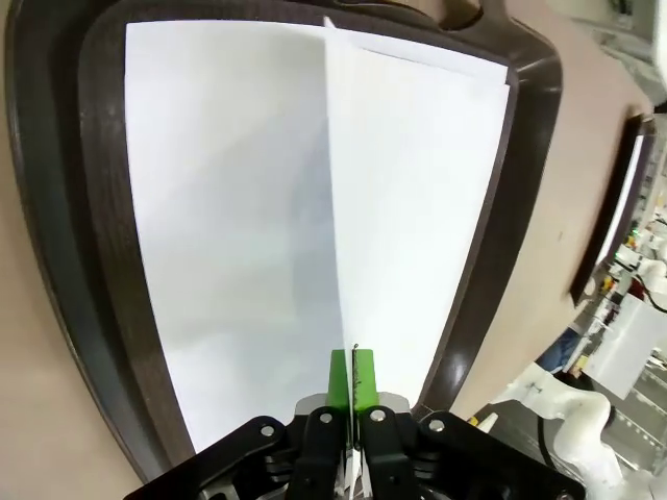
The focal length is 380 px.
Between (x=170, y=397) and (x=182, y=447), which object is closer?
(x=170, y=397)

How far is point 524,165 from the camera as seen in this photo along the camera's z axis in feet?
0.80

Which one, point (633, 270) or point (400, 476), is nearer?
point (400, 476)

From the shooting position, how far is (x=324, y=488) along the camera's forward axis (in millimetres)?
70

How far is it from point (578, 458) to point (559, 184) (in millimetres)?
803

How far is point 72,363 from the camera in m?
0.13

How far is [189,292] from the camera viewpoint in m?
0.15

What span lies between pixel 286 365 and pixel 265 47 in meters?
0.16

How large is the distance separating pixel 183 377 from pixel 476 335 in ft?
0.83

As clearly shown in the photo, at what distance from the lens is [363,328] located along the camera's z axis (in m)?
0.23

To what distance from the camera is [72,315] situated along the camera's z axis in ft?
0.37

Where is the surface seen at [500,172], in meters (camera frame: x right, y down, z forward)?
(0.124, -0.059, 0.253)

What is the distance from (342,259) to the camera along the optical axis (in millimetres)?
195

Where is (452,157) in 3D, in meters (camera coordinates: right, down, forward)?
(0.072, -0.057, 0.211)

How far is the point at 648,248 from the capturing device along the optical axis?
216.4 centimetres

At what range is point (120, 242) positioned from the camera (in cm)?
12.2

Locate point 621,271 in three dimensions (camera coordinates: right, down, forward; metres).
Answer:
(1.961, 0.121, 2.011)

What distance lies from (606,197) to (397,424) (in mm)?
642

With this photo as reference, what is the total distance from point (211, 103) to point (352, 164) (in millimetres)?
73

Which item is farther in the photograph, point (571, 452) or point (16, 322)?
point (571, 452)

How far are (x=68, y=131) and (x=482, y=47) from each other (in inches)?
8.00

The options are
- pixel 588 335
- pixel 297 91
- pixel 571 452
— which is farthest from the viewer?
pixel 588 335

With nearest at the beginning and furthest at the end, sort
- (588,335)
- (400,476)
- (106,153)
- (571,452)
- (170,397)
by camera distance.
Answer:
1. (400,476)
2. (106,153)
3. (170,397)
4. (571,452)
5. (588,335)
